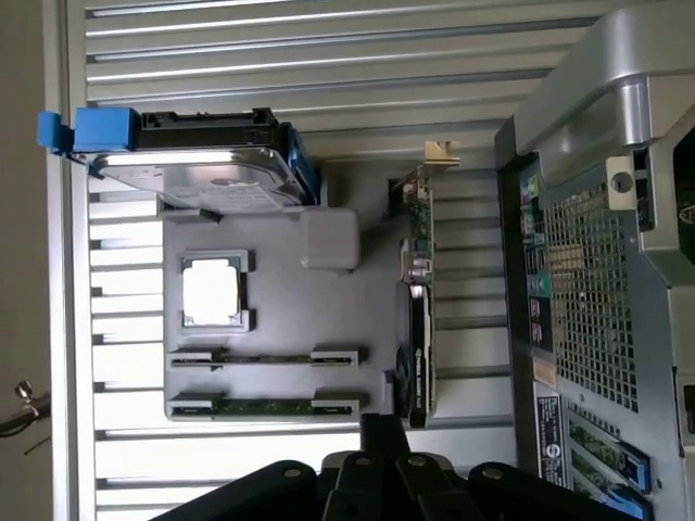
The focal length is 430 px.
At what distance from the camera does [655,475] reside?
0.19 meters

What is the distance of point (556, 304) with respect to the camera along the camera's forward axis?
0.28 metres

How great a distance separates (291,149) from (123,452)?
298mm

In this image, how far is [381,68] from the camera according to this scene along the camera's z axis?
35.7 centimetres

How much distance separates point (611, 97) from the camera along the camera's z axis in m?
0.19

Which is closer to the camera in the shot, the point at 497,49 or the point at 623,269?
the point at 623,269

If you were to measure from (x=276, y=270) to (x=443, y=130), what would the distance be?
179 mm

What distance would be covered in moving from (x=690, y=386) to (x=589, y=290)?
0.07 m

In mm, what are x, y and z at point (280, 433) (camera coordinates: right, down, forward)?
(-53, 136, 346)

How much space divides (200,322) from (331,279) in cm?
10.8

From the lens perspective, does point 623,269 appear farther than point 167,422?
No

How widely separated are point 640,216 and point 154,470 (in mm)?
382

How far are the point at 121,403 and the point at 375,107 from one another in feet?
1.06

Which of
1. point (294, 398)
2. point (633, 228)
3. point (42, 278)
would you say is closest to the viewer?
point (633, 228)

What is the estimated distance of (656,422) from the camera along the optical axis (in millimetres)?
183

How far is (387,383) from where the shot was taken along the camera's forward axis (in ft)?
1.00

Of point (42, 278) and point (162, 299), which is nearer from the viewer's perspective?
point (162, 299)

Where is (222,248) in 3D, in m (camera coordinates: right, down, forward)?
(-0.101, -0.014, 0.346)

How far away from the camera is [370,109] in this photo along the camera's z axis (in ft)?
1.17

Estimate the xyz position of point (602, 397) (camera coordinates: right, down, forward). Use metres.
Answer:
(0.136, 0.070, 0.225)

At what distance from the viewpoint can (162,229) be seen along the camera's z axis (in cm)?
35.6

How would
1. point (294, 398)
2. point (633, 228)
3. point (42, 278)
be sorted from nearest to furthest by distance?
point (633, 228), point (294, 398), point (42, 278)

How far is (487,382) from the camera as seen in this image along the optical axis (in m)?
0.34
